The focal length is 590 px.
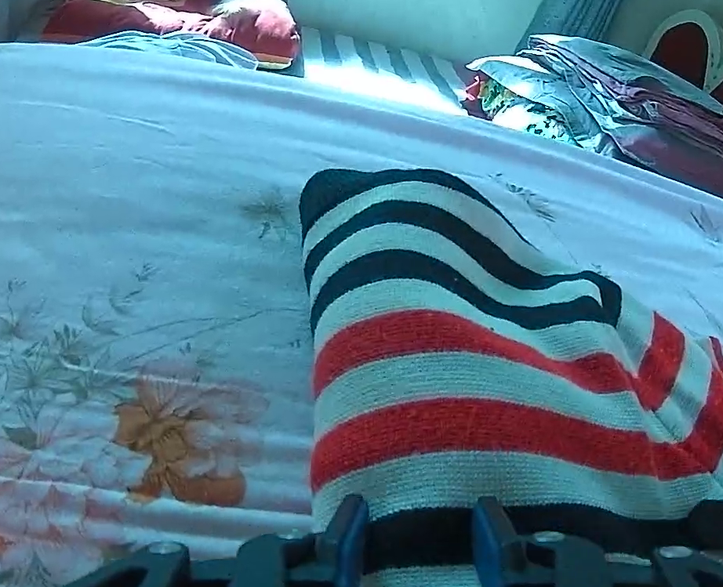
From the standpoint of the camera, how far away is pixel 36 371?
0.701ft

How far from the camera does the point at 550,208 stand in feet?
1.433

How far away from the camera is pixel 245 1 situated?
1.371 m

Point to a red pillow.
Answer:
(170, 12)

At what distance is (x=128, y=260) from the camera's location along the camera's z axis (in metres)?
0.275

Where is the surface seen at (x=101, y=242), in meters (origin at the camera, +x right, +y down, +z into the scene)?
(-0.133, -0.029, 0.278)

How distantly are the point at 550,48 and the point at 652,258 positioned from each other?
109.0cm

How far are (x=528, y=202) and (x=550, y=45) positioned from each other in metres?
1.104

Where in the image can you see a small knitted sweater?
(476, 377)

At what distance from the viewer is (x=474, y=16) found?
1.794 metres

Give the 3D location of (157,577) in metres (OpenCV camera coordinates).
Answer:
(-0.034, 0.043, 0.081)

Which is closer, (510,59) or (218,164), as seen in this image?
(218,164)

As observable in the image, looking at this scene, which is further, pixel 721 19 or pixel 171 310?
pixel 721 19

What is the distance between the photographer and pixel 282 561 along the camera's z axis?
9.1 centimetres

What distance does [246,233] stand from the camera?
31.5 centimetres

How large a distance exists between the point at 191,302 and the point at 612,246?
317mm

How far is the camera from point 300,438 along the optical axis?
225mm

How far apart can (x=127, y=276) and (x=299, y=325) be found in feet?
0.289

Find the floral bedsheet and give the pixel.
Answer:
(45, 236)

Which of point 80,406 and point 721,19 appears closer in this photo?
point 80,406
